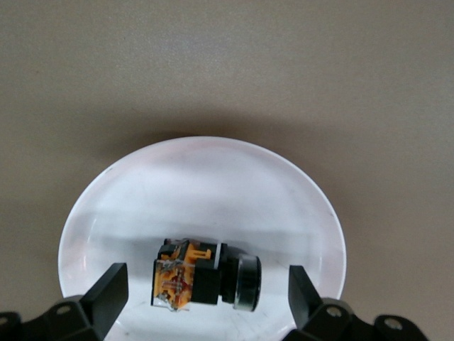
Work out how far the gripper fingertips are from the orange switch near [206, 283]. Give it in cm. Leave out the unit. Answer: 0.9
